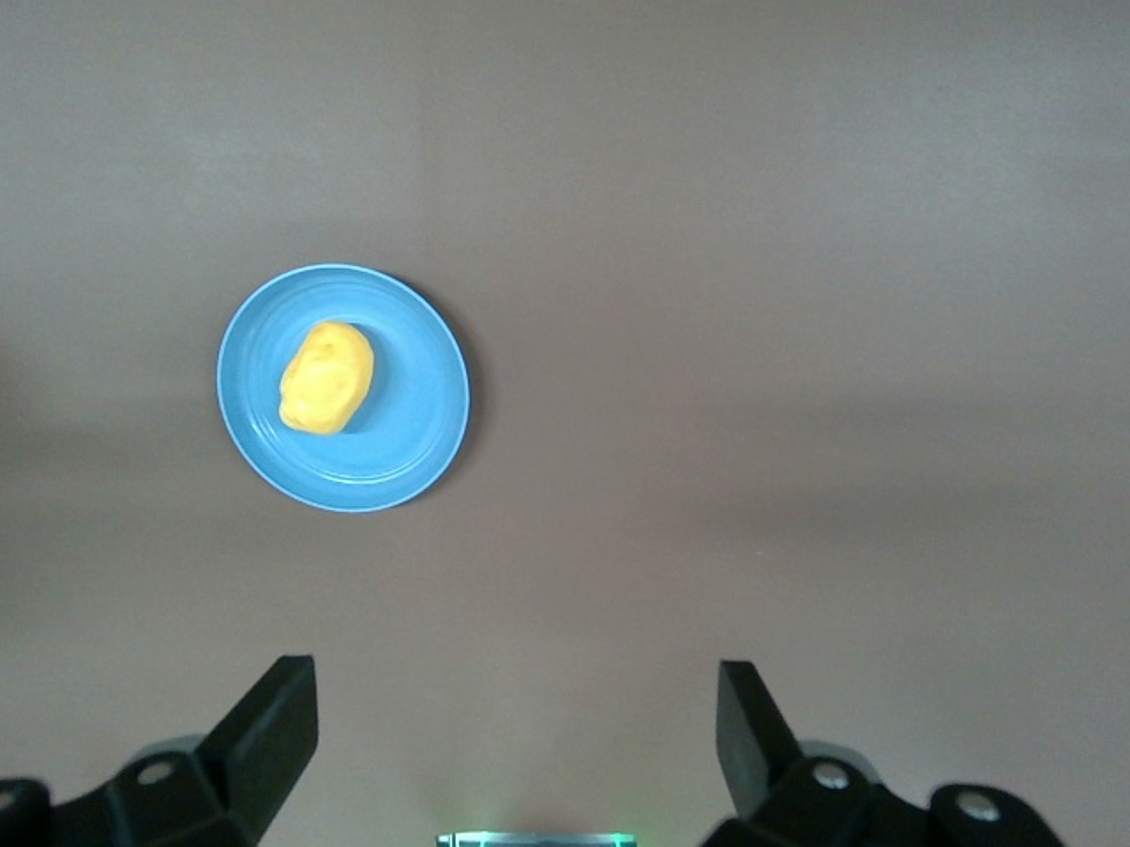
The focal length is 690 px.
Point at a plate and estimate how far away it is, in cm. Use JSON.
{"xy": [401, 440], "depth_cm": 55.6}
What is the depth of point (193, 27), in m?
0.492
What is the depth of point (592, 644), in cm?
60.6
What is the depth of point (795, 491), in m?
0.567
